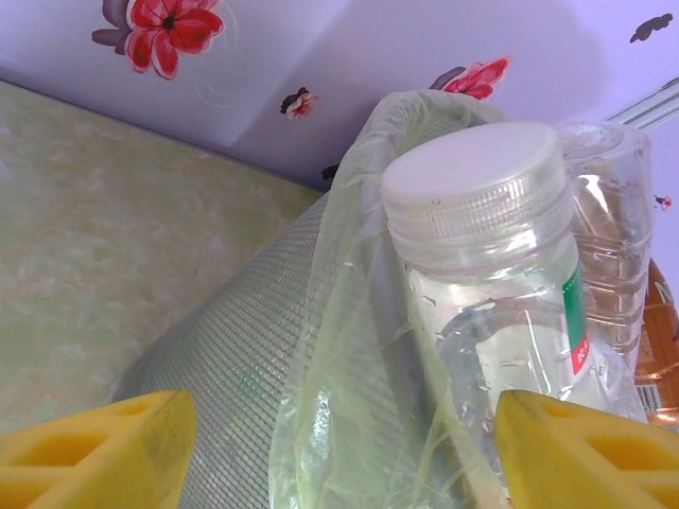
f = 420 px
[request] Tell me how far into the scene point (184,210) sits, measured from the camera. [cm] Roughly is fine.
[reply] I'd say 41 centimeters.
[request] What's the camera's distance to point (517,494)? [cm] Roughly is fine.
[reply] 8 centimeters from the camera.
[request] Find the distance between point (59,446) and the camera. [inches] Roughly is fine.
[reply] Close to 3 inches.
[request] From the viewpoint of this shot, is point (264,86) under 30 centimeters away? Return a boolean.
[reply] false
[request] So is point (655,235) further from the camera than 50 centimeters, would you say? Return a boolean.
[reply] true
